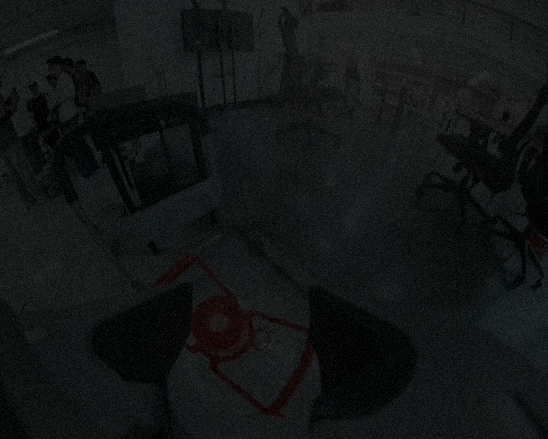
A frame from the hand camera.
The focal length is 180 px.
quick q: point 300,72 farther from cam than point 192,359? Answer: yes
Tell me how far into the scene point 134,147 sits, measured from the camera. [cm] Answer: 115.5
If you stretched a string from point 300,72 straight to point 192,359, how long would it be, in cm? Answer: 212.6
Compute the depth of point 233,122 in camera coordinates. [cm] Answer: 210.4
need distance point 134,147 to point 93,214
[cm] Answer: 73.3
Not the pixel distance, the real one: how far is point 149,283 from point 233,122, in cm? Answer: 214.0
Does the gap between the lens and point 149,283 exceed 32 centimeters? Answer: yes
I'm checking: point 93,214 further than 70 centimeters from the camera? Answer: yes
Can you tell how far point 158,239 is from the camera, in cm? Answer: 105.6
